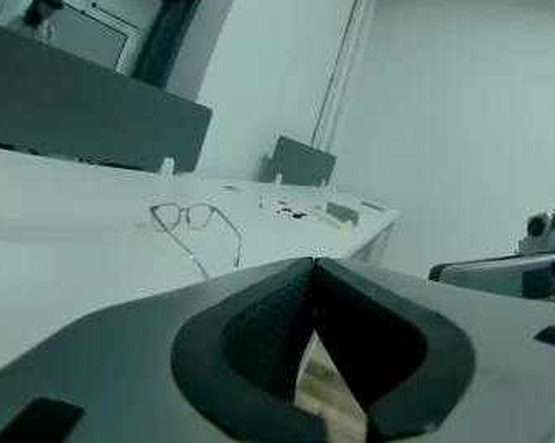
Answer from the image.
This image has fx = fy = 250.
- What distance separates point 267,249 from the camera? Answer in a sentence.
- In this image, the depth of point 267,249 is roughly 55 centimetres.
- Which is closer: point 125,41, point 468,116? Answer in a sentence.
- Of the two, point 125,41 and point 468,116, the one nearest the camera is point 125,41.
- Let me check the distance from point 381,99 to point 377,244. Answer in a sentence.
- A straight line from point 381,99 to point 377,244 would be 119 centimetres long.
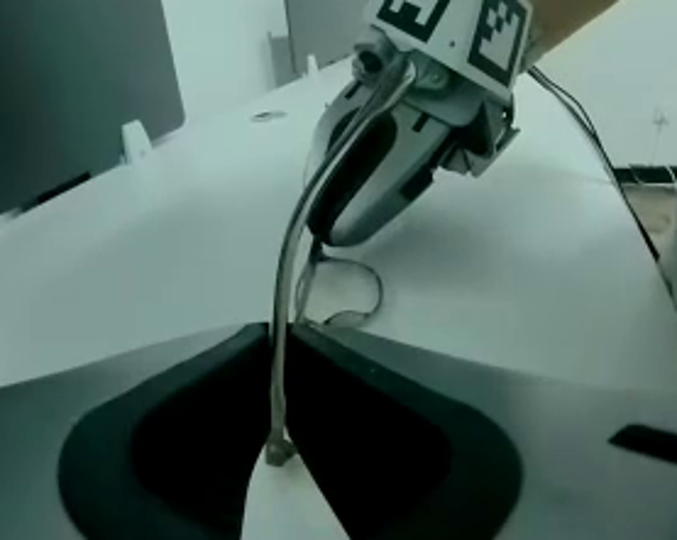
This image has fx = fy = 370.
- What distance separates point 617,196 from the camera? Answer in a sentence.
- In this image, the depth of point 617,196 is roughly 30 centimetres.
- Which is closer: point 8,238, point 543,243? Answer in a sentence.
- Of the two, point 8,238 and point 543,243, the one nearest the camera is point 543,243.
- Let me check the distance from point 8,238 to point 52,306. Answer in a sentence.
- A straight line from point 8,238 to point 52,306 would be 17 centimetres long.
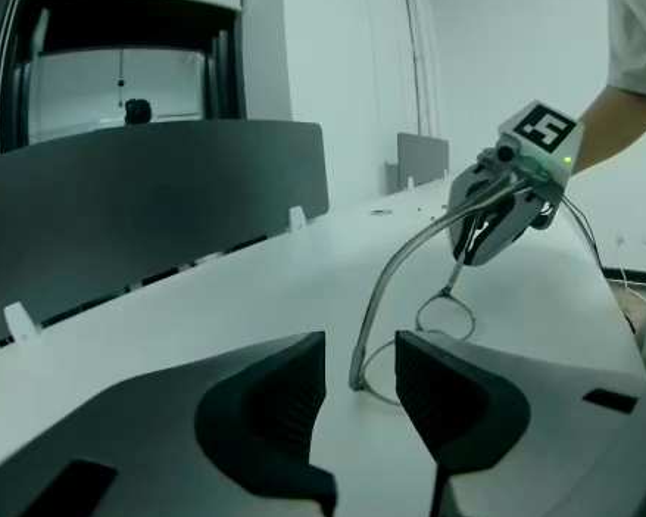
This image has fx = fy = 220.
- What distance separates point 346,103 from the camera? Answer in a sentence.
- In this image, the depth of point 346,103 is roughly 69 centimetres.
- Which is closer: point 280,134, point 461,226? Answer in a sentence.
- Of the two, point 280,134 and point 461,226, the one nearest the camera is point 461,226.
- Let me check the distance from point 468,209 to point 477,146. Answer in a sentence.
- A straight line from point 468,209 to point 477,146 would be 163 centimetres long.
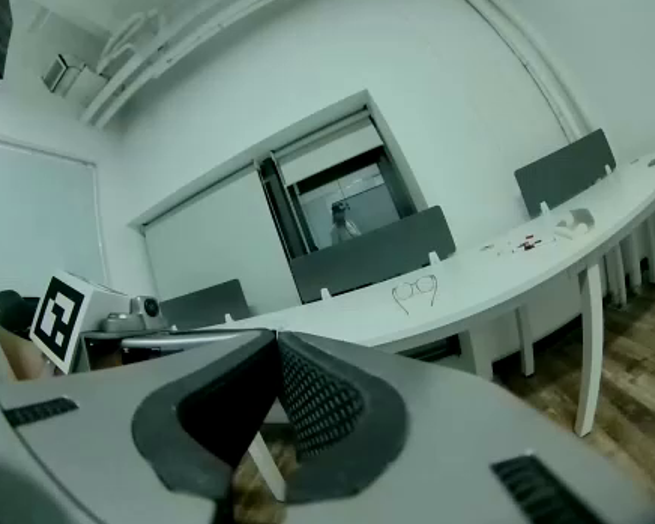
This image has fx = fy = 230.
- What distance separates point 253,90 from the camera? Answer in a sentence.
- In this image, the depth of point 253,90 is roughly 125 centimetres.
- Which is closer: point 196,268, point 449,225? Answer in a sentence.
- Of the two, point 196,268 and point 449,225, the one nearest the camera is point 449,225.
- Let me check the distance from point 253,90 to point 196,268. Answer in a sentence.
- A straight line from point 253,90 to point 196,268 would be 144 centimetres long.
